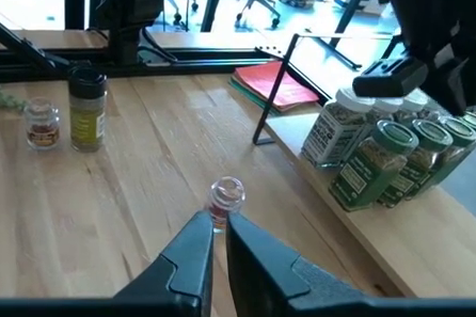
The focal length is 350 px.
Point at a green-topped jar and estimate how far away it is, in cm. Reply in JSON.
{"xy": [433, 137], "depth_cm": 38.0}
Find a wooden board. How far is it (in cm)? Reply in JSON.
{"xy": [439, 252], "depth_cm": 40.2}
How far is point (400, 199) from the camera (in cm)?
44.3
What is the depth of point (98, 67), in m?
0.602
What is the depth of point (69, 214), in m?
0.391
